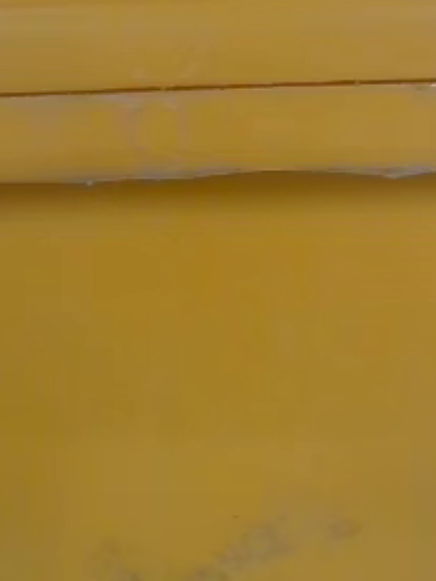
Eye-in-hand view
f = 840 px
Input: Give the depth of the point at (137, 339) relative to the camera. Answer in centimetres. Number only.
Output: 23.1
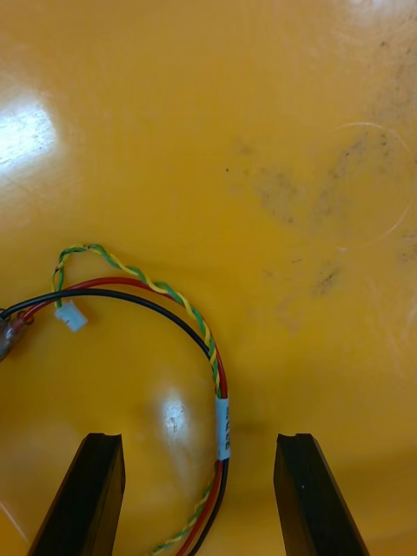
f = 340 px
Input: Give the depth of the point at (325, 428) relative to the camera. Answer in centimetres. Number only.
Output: 11.4
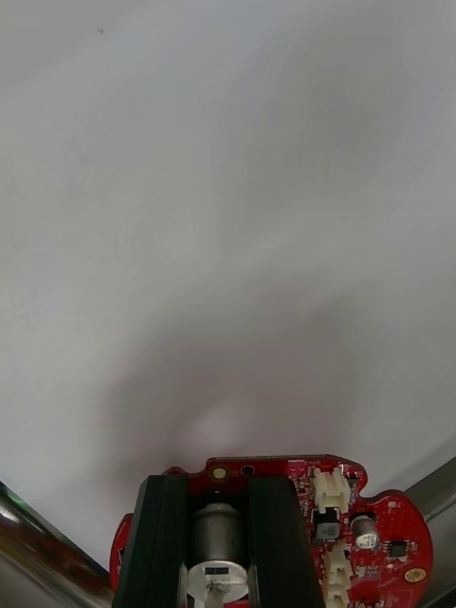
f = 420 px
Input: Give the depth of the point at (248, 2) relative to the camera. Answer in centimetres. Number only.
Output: 10.0
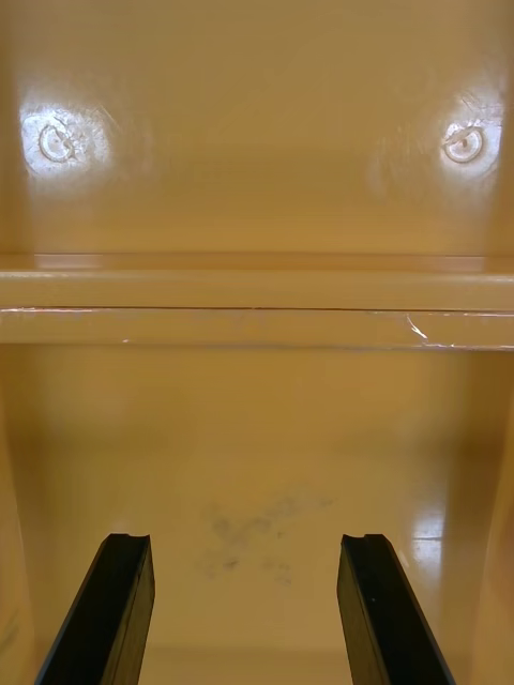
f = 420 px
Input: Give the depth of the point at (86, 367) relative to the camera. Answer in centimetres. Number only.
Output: 24.3
